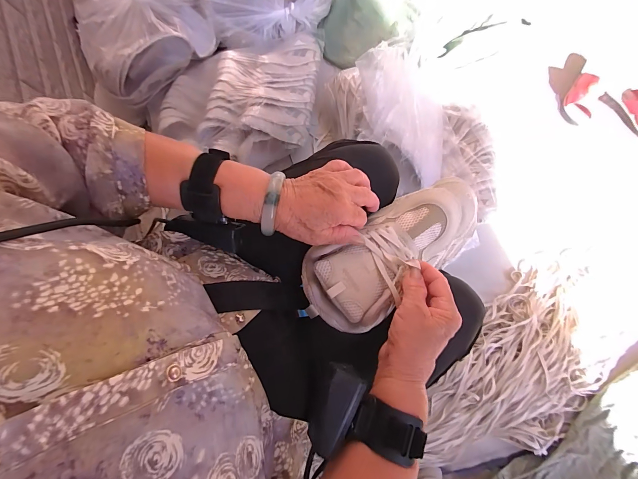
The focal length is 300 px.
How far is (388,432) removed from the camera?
0.784ft

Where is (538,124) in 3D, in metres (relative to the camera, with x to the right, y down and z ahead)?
(0.657, -0.345, 0.887)

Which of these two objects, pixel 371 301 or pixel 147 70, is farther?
pixel 147 70

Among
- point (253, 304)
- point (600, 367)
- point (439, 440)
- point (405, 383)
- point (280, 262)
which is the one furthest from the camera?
point (600, 367)

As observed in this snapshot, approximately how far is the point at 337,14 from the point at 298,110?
1.396 feet

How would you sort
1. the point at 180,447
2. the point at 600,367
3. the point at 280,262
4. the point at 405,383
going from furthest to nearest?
the point at 600,367, the point at 280,262, the point at 405,383, the point at 180,447

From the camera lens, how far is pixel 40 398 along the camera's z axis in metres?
0.141

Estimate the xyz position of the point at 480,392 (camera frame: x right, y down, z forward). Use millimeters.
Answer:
(372, 352, 683)

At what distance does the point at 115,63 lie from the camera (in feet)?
2.175

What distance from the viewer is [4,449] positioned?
0.413 feet

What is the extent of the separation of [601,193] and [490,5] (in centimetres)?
66.0

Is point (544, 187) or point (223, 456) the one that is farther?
point (544, 187)

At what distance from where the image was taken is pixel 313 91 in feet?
2.638

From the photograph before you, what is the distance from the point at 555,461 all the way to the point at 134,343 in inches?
38.37

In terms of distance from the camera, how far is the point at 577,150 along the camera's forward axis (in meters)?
0.852

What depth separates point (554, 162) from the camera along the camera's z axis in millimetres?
857

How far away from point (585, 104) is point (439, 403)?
91.0 cm

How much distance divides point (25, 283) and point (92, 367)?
0.055 m

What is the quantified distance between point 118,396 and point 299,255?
26.7 centimetres

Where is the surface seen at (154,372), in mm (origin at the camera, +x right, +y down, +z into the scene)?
(-98, 79, 176)

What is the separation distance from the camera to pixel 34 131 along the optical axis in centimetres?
21.8

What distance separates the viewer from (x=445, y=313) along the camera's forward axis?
28.1cm

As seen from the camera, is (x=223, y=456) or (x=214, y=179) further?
(x=214, y=179)
